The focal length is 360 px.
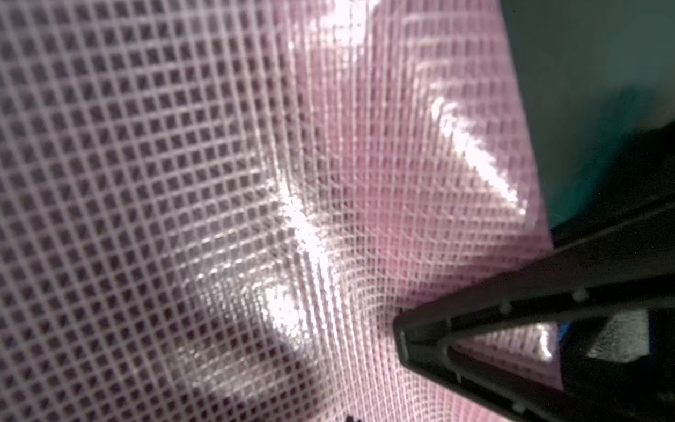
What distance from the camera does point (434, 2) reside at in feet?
0.234

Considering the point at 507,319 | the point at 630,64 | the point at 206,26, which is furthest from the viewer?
the point at 630,64

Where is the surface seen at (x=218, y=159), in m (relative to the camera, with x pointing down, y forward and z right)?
(-0.009, 0.071, -0.024)

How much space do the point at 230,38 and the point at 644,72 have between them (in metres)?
0.173

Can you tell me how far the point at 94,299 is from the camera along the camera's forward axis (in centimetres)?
6.8

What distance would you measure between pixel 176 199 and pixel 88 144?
0.056ft

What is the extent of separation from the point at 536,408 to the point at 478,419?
4.1 cm

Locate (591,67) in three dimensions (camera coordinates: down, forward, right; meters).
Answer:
(-0.047, 0.140, 0.090)

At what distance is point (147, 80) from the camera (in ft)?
0.200

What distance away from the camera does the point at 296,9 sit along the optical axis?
6.6cm

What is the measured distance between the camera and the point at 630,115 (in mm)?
163

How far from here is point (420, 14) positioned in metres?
0.071

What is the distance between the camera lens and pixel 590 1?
5.14 inches

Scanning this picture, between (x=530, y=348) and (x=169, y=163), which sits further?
(x=530, y=348)

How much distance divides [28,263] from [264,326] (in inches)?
1.96

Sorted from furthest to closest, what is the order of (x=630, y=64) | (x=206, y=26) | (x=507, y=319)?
(x=630, y=64)
(x=507, y=319)
(x=206, y=26)

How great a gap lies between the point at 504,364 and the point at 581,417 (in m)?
0.020

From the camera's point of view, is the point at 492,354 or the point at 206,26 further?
the point at 492,354

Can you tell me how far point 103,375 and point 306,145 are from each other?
2.53 inches

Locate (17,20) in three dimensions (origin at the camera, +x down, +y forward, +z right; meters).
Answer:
(-0.026, 0.052, -0.047)

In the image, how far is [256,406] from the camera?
0.294 feet

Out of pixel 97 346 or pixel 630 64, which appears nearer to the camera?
pixel 97 346

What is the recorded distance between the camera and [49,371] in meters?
0.067
